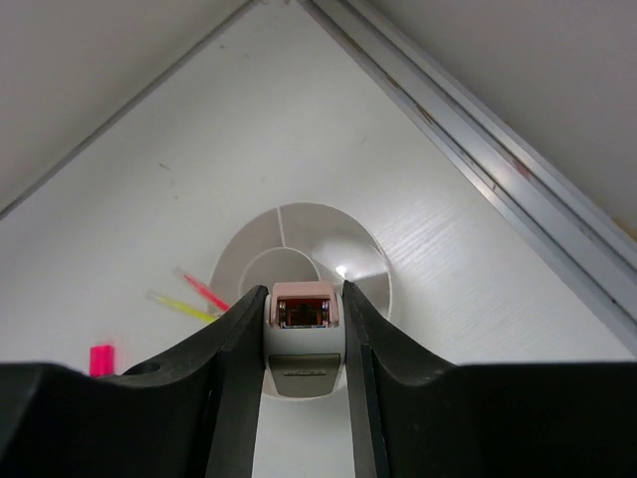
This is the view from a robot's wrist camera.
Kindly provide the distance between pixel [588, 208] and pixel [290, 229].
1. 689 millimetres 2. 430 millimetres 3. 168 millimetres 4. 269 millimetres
4. 269 millimetres
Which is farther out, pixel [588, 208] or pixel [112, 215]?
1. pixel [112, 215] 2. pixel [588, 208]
1. pixel [112, 215]
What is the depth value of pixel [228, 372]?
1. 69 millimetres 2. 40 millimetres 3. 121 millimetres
1. 69 millimetres
